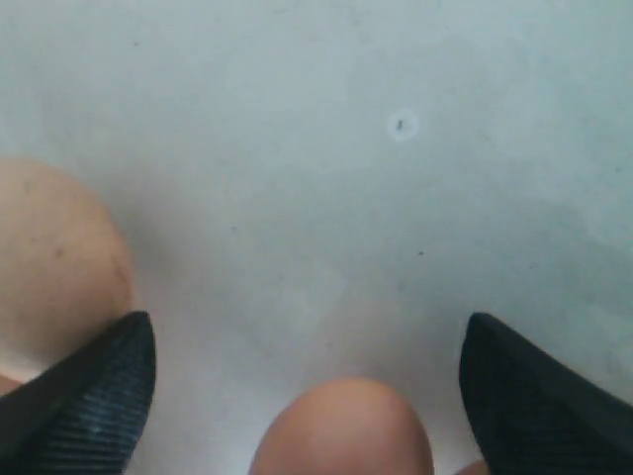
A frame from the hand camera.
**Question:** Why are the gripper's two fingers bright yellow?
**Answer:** They aren't yellow; both fingers are dark, close to black.

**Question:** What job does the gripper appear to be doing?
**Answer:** It seems to be picking up or placing rounded objects on a flat surface.

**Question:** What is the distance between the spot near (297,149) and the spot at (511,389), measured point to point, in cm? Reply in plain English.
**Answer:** Between the spot near (297,149) and the spot at (511,389), the distance is 7.5 centimetres.

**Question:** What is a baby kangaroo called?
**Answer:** A joey

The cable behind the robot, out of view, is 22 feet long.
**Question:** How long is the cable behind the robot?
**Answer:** 22 feet

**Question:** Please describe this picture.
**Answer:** It is a blurry close-up of a pale grey-blue surface with a few smooth, peachy-brown rounded objects and two dark gripper fingers along the lower edge.

